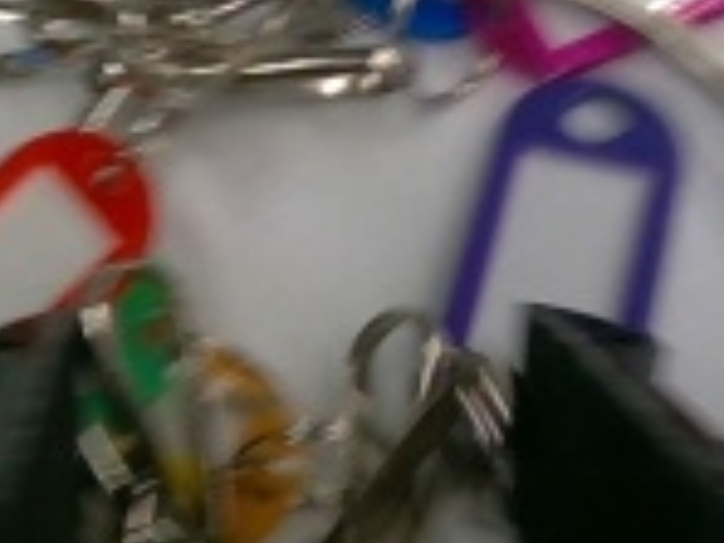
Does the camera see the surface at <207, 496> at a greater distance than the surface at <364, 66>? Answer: Nope.
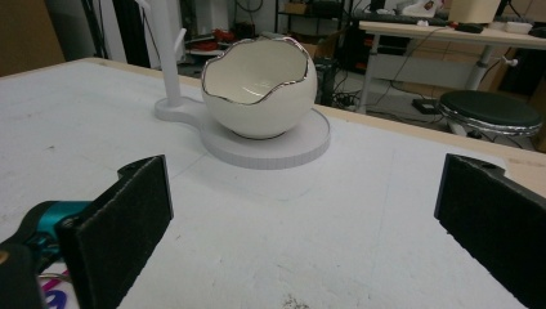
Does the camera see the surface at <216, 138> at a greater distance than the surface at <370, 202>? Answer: Yep.
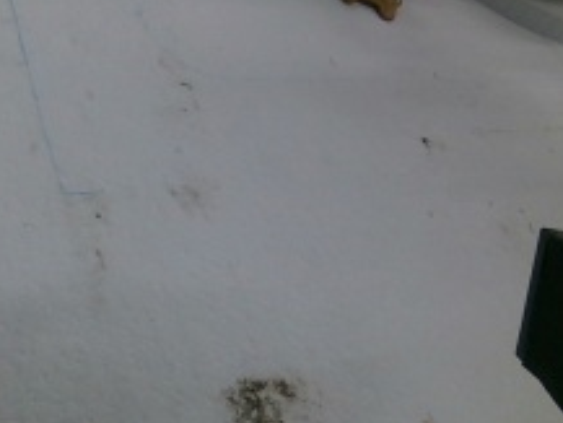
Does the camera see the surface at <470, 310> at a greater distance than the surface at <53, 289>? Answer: Yep.
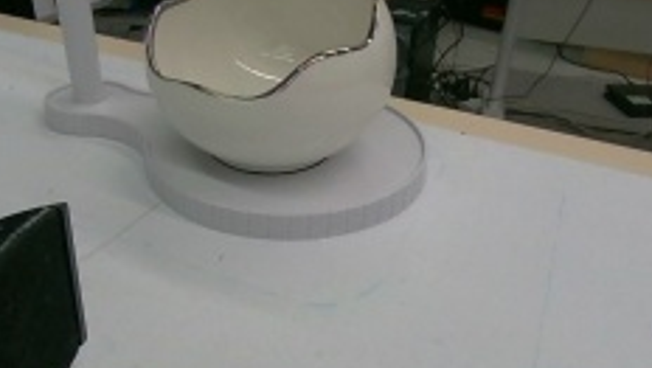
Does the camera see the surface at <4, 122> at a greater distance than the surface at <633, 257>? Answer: Yep.
